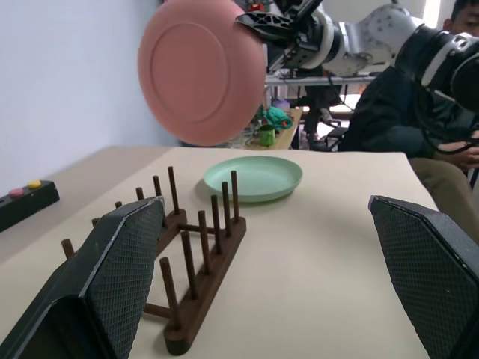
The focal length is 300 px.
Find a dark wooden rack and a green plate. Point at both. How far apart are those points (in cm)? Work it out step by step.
Dark wooden rack: at (185, 315), depth ≈ 27.0 cm
Green plate: at (266, 179), depth ≈ 57.4 cm
Offset in the image plane ≈ 16.4 cm
Depth offset = 57.4 - 27.0 = 30.4 cm
Straight-line distance = sqrt(offset in the image plane^2 + depth offset^2) = sqrt(16.4^2 + 30.4^2) = 34.5 cm
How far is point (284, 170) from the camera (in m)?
0.581
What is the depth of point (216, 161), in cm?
68.7
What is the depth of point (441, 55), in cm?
30.6
